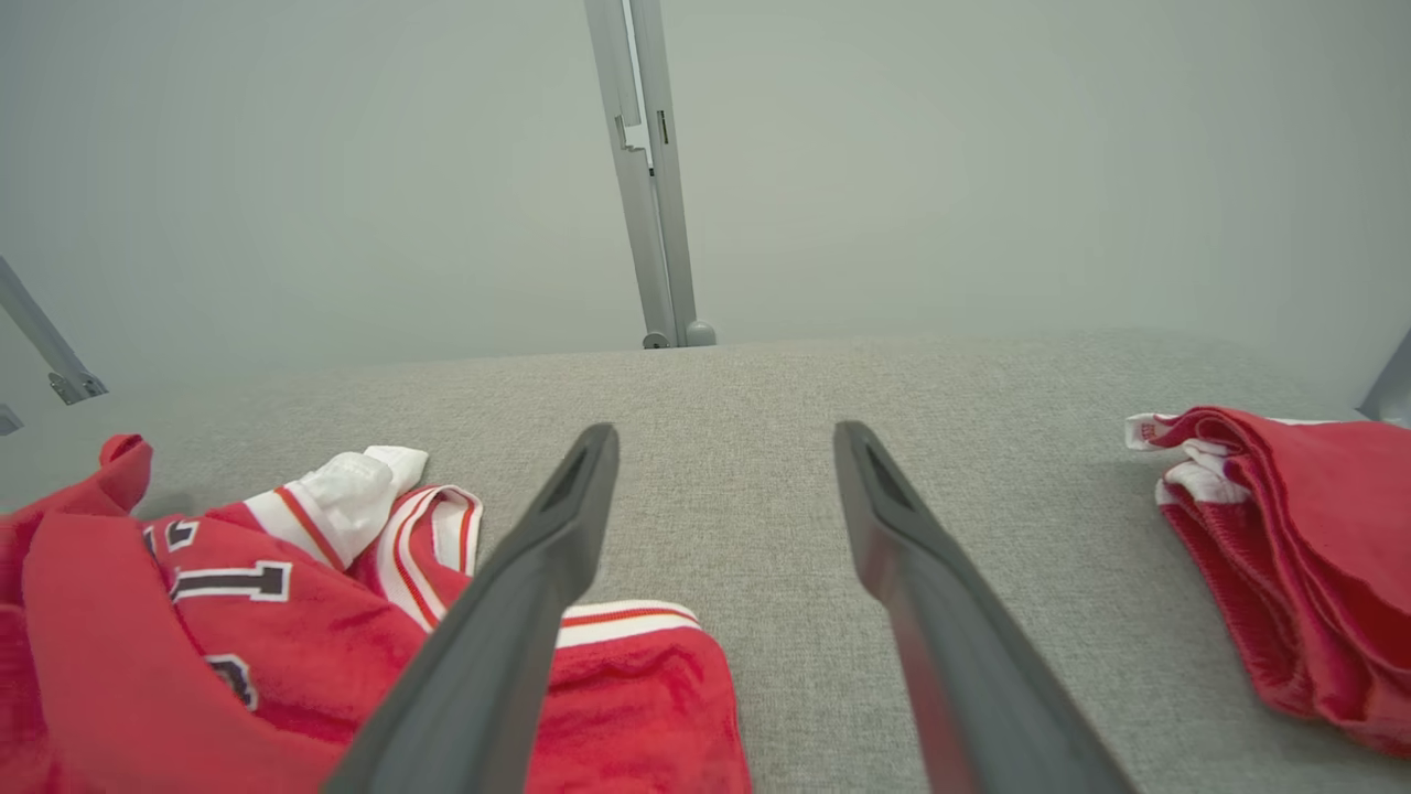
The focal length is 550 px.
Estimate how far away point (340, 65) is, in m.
0.59
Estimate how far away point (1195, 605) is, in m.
0.20
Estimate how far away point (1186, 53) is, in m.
0.52
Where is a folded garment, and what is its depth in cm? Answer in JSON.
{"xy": [1301, 551], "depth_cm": 16.0}
